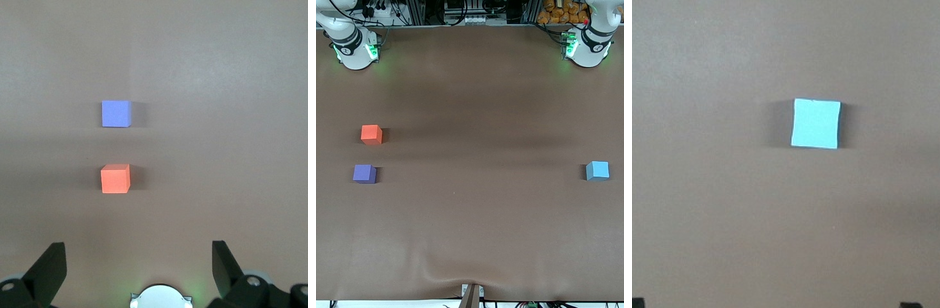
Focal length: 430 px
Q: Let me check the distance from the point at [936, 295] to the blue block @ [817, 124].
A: 12.6 inches
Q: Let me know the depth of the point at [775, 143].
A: 24.4 inches
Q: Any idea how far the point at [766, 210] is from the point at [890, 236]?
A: 7.4 inches
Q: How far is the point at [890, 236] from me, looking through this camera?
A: 24.7 inches
